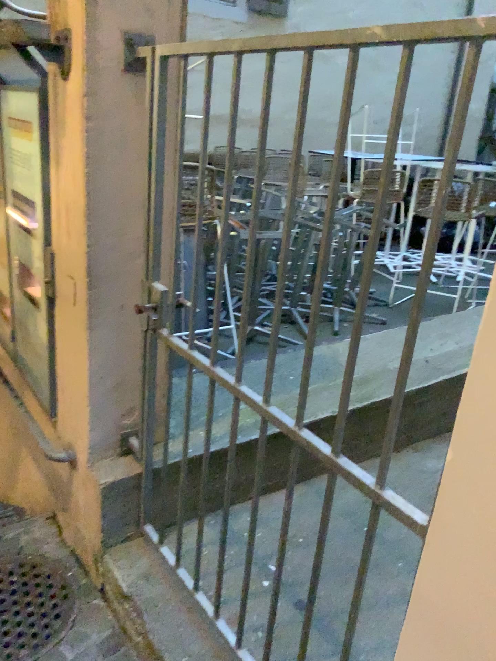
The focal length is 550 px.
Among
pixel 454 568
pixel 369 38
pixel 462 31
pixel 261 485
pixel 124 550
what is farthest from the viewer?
pixel 261 485

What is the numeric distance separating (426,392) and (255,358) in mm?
1027

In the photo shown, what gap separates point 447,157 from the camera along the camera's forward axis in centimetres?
86

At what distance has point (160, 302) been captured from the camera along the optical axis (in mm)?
1865

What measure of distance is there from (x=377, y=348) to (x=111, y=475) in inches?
74.8

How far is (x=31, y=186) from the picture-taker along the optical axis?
2463 millimetres

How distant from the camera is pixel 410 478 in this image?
2660 millimetres

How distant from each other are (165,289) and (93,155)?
47 centimetres

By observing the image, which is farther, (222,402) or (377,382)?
(377,382)

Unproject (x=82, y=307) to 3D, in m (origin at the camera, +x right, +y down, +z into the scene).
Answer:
(-0.56, -0.05, 1.85)

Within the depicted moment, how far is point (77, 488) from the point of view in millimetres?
2154

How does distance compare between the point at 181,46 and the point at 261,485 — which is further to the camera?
the point at 261,485

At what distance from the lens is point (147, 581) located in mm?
1952

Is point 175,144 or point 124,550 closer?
point 175,144

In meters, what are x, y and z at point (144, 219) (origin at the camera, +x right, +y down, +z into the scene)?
(-0.36, -0.36, 1.90)

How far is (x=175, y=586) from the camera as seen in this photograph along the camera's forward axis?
6.28ft

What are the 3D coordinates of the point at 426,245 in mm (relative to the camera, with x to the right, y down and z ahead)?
(339, -148, 1035)

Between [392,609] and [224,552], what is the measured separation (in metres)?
0.63

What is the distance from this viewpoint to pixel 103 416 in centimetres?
202

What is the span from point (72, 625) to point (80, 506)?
1.36ft

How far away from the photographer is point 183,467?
7.25 ft

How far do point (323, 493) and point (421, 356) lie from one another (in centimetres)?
209

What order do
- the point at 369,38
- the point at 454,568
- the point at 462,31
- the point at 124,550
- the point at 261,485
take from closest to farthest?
the point at 454,568, the point at 462,31, the point at 369,38, the point at 124,550, the point at 261,485
